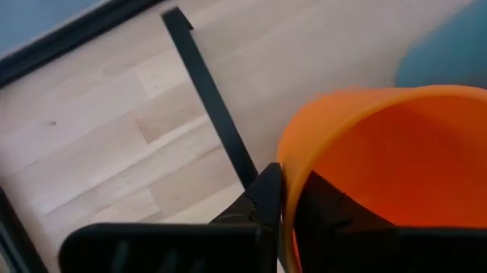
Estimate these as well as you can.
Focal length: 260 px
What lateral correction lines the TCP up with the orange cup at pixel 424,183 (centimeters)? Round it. Right by 7 cm
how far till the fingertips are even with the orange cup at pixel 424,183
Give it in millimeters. 16 mm
